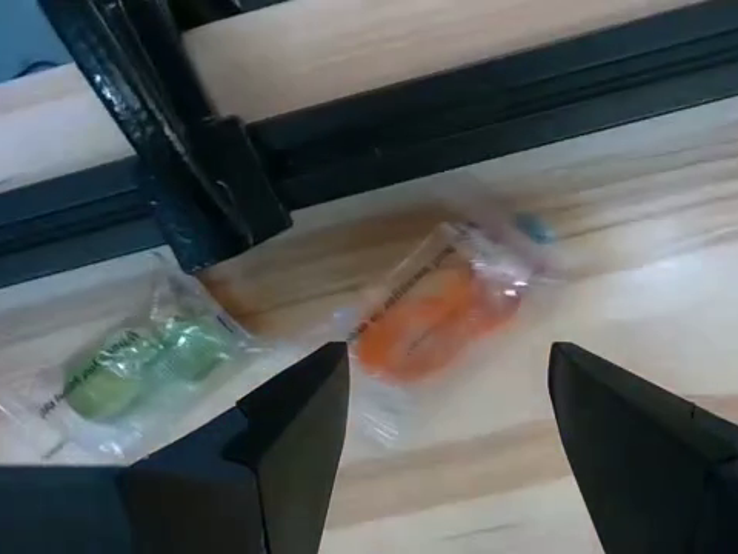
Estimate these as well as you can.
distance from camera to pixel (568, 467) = 0.138 m.
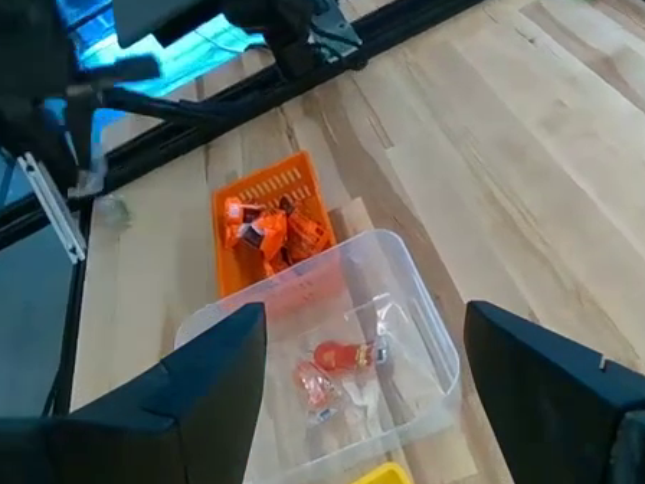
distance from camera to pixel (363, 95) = 0.583 m.
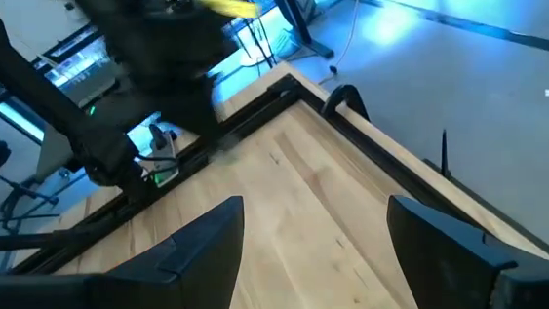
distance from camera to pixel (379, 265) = 0.349 m.
